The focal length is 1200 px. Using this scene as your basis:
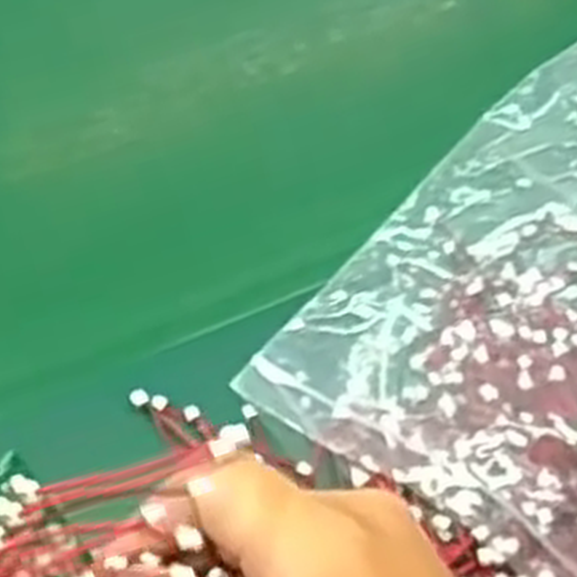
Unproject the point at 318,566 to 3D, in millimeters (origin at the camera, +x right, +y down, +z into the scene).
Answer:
(7, 62, 264)

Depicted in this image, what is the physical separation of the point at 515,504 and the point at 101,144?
58.7 centimetres

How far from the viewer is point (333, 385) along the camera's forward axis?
0.391 meters

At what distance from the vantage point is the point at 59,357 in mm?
965

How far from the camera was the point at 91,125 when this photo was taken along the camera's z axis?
87.7 cm

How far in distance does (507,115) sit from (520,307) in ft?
0.303

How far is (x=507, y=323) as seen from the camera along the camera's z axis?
0.417 metres

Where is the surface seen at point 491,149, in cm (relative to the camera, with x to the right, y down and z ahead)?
(7.9, -5.4, 47.3)

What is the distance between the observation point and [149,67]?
84.4 cm

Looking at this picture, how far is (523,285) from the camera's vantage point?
42.9 centimetres

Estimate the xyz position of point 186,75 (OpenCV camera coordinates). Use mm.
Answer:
(-70, -145, 844)

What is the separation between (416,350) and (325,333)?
40 millimetres

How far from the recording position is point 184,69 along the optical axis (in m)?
0.843

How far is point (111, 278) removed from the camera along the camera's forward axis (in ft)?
3.052

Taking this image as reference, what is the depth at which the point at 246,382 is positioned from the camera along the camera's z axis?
38.3 centimetres
